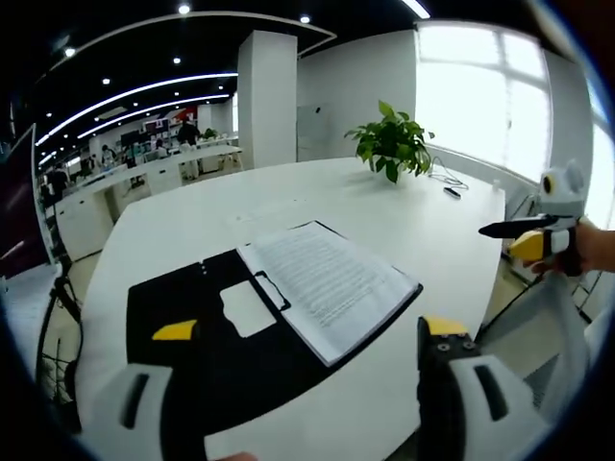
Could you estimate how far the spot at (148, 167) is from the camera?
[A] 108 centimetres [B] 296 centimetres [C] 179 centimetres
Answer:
C
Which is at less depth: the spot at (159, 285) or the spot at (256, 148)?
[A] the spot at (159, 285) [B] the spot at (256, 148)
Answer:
A
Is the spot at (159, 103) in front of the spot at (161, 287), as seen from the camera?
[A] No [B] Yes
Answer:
A
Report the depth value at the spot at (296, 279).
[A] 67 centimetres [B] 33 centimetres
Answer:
B
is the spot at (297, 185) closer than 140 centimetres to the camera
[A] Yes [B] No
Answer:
A
